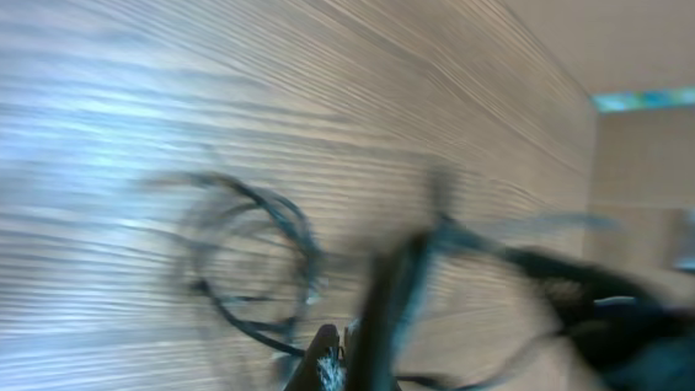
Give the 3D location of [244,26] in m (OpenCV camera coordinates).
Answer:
(-0.079, -0.129, 0.307)

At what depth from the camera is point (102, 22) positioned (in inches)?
9.59

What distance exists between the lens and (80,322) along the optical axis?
0.790 feet

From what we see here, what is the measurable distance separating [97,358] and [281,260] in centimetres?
14.5

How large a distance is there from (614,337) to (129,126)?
0.33m

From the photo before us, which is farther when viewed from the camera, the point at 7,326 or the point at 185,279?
the point at 185,279

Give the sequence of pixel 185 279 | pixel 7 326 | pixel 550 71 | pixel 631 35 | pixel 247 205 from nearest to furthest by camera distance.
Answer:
pixel 7 326
pixel 185 279
pixel 247 205
pixel 631 35
pixel 550 71

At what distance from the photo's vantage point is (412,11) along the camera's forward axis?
44.5cm

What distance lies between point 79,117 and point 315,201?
7.41 inches

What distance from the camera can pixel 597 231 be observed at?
0.88m

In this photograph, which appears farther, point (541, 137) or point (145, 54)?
point (541, 137)

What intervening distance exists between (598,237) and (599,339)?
2.477 ft

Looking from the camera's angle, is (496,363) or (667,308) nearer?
(667,308)

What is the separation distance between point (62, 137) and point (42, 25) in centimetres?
6.2

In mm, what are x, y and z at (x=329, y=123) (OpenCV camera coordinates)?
(-17, -66, 369)

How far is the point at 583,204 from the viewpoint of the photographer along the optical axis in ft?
2.89

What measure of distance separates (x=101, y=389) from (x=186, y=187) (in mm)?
140

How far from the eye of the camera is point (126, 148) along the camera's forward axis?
10.03 inches

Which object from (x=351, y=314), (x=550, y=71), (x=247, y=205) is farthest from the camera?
(x=550, y=71)

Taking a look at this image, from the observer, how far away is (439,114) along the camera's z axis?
1.606 ft

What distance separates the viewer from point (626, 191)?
0.85 m

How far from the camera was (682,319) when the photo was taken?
0.728ft

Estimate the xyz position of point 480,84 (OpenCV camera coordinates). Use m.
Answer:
(0.183, -0.153, 0.553)
